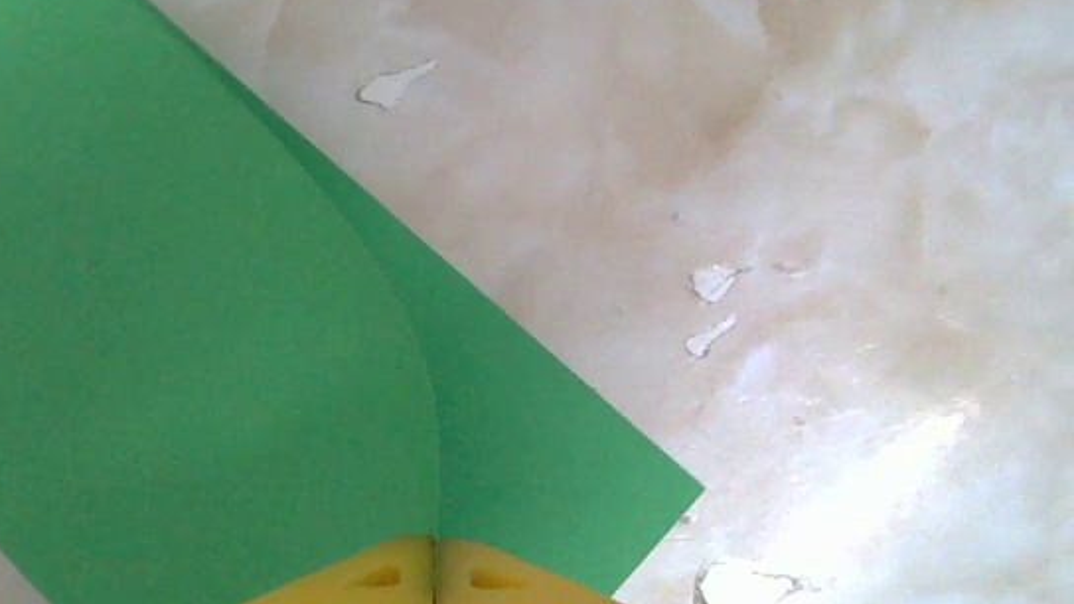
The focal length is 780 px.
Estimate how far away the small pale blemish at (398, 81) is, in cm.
15.6
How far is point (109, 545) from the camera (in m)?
0.146
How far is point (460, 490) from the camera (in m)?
0.143
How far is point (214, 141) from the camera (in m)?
0.152
